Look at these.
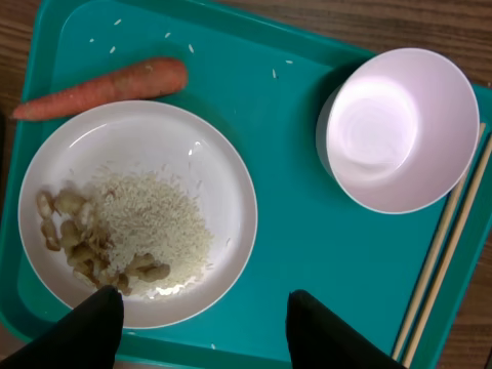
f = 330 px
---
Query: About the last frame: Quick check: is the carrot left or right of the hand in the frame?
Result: left
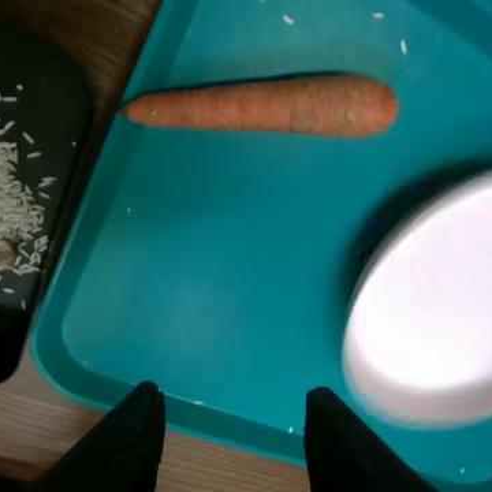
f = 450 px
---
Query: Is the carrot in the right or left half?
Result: right
